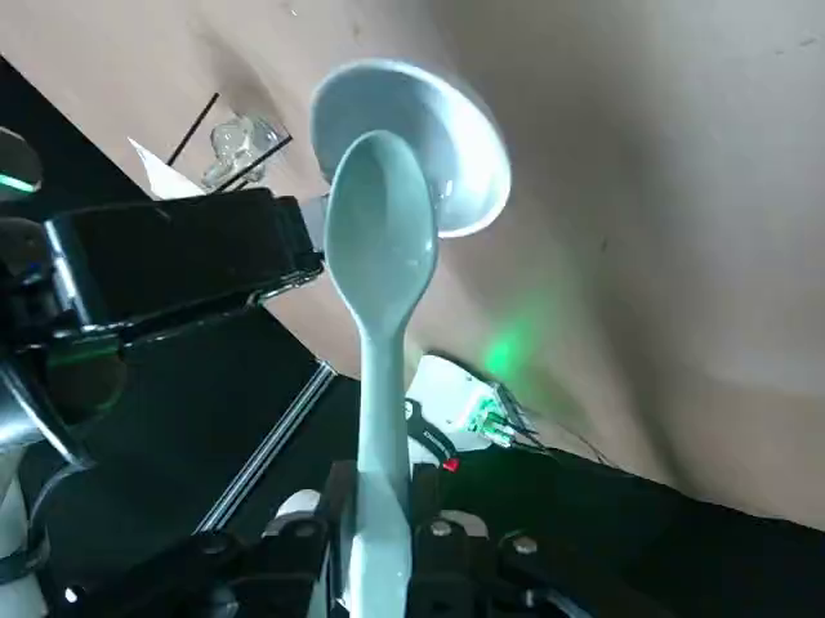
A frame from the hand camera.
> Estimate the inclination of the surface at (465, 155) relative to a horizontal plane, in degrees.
24°
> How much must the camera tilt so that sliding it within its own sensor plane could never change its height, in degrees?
67°
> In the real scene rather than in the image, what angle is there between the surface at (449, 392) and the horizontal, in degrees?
72°
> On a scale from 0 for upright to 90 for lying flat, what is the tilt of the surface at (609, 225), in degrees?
90°
